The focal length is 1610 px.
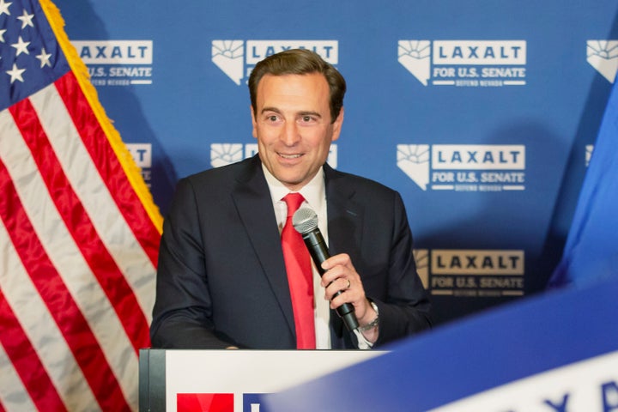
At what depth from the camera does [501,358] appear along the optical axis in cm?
77

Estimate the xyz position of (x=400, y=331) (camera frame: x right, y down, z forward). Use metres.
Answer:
(0.21, 0.28, 3.61)

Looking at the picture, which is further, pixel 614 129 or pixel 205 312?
pixel 614 129

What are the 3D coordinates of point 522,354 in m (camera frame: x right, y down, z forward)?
(0.10, 0.07, 0.77)

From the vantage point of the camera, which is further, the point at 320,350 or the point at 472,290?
the point at 472,290

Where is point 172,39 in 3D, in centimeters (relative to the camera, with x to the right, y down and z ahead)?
(-54, -66, 638)

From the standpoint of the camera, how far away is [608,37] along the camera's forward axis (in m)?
6.18

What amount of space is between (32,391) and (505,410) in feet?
15.7

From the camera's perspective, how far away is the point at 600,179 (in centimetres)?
532

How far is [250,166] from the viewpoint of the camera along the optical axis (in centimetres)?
423

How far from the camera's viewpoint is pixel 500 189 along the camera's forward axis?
620 cm

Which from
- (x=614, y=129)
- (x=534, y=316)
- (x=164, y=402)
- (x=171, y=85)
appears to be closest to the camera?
(x=534, y=316)

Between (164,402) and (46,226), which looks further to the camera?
(46,226)

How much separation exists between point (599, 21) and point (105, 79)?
1.95 meters

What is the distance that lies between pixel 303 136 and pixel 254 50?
2401 mm

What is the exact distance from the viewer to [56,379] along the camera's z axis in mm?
5465

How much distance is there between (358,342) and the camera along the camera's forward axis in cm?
359

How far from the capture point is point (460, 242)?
6.23 meters

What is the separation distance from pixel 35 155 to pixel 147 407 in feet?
11.7

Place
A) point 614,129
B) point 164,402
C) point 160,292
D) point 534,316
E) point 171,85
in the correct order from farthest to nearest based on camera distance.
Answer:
point 171,85 > point 614,129 > point 160,292 > point 164,402 > point 534,316

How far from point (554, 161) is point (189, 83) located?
57.6 inches

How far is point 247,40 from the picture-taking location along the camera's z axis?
635 centimetres

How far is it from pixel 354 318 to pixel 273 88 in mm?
1010
